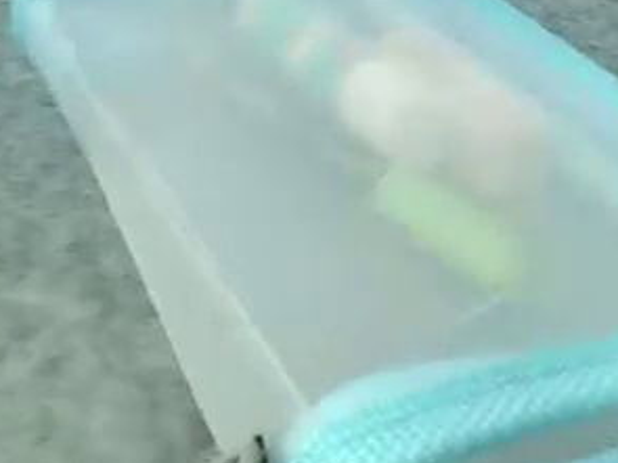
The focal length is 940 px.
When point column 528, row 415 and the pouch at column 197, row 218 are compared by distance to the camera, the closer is point column 528, row 415.
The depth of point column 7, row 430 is 217 mm.
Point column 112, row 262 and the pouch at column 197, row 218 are 51 mm apart.
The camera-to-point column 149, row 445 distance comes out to 212 mm.
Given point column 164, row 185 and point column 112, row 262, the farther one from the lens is point column 112, row 262.
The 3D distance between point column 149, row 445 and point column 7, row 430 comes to 33 mm.
